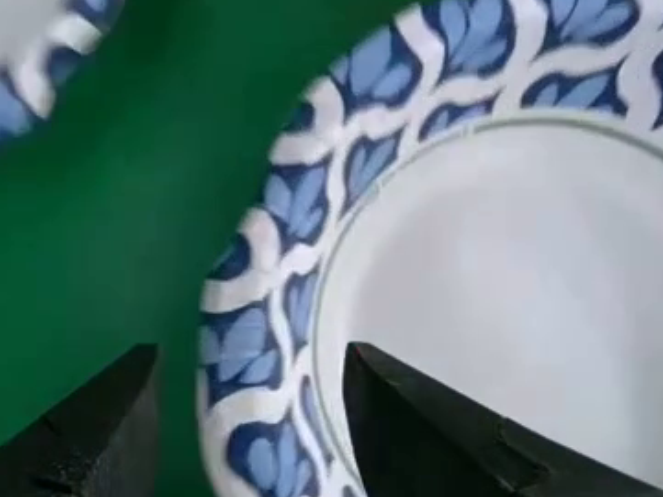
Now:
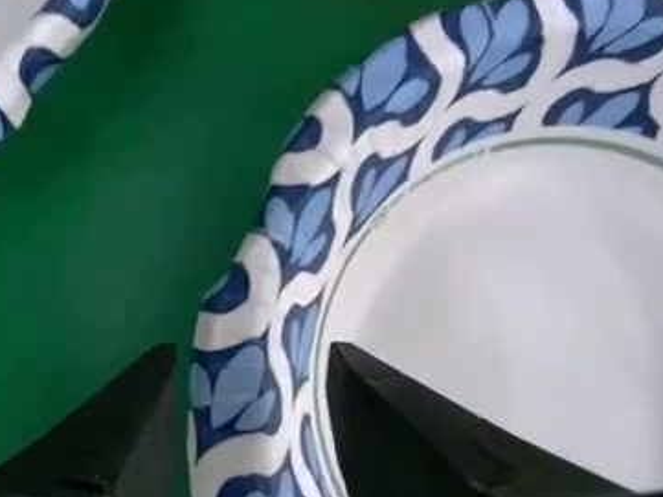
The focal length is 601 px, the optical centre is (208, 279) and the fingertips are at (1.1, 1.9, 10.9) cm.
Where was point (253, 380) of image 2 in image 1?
[257, 339]
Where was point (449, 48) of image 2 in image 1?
[429, 37]
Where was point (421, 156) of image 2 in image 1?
[408, 138]
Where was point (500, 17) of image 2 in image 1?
[475, 7]
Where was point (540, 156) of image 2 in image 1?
[521, 136]
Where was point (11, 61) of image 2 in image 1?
[35, 57]
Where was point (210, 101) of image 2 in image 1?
[213, 92]
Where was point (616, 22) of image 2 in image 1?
[582, 11]
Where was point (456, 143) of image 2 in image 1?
[440, 125]
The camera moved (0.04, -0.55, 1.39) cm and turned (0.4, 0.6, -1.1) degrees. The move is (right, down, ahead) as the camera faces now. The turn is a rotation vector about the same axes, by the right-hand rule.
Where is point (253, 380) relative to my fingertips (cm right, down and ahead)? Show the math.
Same point in image 1: (257, 339)
Lens distortion: small
Corrected for the turn = (257, 339) rotated by (-0.4, -0.6, 1.1) degrees = (250, 344)
Disparity in y = 344 - 380 = -36 px
Pixels from centre = 344 - 279 = 65 px
Depth = (focal length · move down - pixels from centre · move ahead) / disparity = (601 · (-0.55) - 65 · 1.39) / (-36) = (-330.55 - 90.35) / (-36) = -420.9 / (-36) = 11.7 cm
Right of the camera = (x - centre x) · depth / focal length = (253 - 208) · 11.7 / 601 = 0.9 cm
Down from the camera = (y - centre y) · depth / focal length = (380 - 279) · 11.7 / 601 = 2.0 cm
Offset = (right, down, depth) - fingertips = (0.9, 2.0, 11.7) - (1.1, 1.9, 10.9) = (-0.2, 0.1, 0.8) cm
Between the fingers? maybe
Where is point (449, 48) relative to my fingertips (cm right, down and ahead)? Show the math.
Same point in image 1: (429, 37)
Lens distortion: small
Corrected for the turn = (429, 37) rotated by (-0.4, -0.6, 1.1) degrees = (426, 47)
Disparity in x = 426 - 449 = -23 px
Pixels from centre = 426 - 208 = 218 px
Depth = (focal length · move right - pixels from centre · move ahead) / disparity = (601 · 0.04 - 218 · 1.39) / (-23) = (24.04 - 303.02) / (-23) = -278.98 / (-23) = 12.1 cm
Right of the camera = (x - centre x) · depth / focal length = (449 - 208) · 12.1 / 601 = 4.9 cm
Down from the camera = (y - centre y) · depth / focal length = (48 - 279) · 12.1 / 601 = -4.7 cm
Offset = (right, down, depth) - fingertips = (4.9, -4.7, 12.1) - (1.1, 1.9, 10.9) = (3.8, -6.6, 1.2) cm
Between the fingers? no
